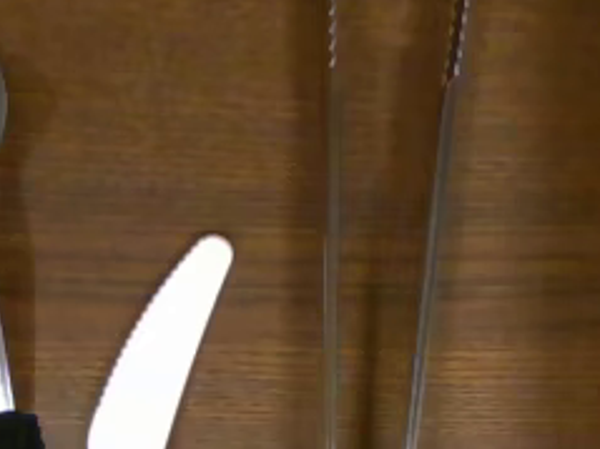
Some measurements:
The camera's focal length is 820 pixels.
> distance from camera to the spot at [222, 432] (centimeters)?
Approx. 25.2 centimetres
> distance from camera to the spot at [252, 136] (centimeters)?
Approx. 24.7 centimetres
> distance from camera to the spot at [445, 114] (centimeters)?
Approx. 24.1 centimetres
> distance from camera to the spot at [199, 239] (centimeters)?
Approx. 25.0 centimetres
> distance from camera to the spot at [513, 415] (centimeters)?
Approx. 24.5 centimetres
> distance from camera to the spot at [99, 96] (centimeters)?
Approx. 25.0 centimetres
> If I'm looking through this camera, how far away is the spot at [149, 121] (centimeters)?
Approx. 24.9 centimetres
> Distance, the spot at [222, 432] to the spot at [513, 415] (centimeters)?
Approx. 8.7 centimetres
